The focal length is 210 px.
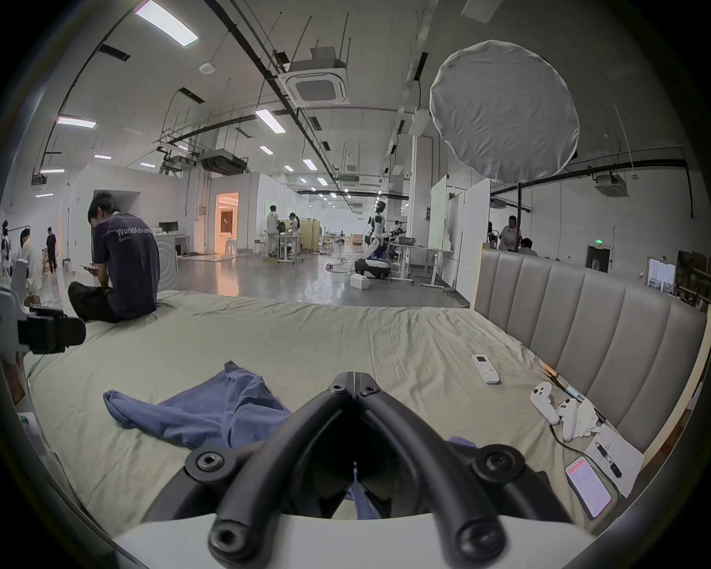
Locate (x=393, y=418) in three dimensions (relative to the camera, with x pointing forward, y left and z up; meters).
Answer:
(0.072, -0.015, -0.053)

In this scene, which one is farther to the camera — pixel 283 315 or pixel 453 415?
pixel 283 315

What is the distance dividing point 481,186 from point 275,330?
9.922ft

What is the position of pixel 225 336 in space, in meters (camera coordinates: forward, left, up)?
(0.630, 0.454, -0.178)

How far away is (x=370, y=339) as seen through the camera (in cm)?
72.1

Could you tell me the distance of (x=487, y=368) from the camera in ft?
1.716

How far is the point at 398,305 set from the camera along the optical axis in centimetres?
282.9

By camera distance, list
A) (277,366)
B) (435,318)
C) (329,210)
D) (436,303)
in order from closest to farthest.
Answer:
(277,366)
(435,318)
(436,303)
(329,210)

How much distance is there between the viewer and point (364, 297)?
10.097ft

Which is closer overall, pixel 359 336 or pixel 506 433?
pixel 506 433

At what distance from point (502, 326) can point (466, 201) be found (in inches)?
113.38

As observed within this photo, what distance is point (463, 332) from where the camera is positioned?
792 millimetres

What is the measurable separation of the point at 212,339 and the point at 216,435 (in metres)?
0.409

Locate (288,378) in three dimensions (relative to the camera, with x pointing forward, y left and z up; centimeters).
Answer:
(48.3, 17.0, -23.5)

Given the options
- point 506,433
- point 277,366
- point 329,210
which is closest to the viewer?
point 506,433

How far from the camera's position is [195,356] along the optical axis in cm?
48.1

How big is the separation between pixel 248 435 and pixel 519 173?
4.999 feet

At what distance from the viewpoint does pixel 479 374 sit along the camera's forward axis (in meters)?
0.514

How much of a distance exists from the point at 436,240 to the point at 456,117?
10.928 ft

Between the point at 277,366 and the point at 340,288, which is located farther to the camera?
the point at 340,288

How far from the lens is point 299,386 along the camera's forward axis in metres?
0.457

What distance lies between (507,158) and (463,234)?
8.259 feet

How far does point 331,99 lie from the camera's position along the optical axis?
265.6 cm
